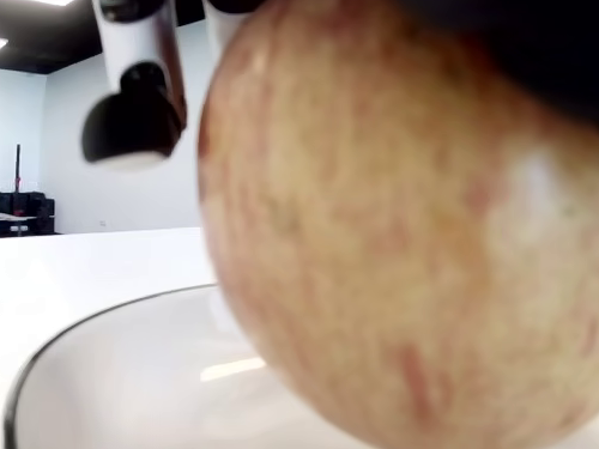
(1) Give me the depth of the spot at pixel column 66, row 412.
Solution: 2.8 inches
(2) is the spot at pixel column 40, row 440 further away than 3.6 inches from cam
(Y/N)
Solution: N
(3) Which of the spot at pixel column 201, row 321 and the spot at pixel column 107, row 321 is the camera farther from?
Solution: The spot at pixel column 201, row 321
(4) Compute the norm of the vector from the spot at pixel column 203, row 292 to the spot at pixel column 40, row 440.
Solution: 3.2 inches
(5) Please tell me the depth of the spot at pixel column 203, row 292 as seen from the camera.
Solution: 5.4 inches
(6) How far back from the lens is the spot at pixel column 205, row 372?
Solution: 4.7 inches
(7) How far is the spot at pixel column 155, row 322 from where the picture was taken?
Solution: 4.5 inches
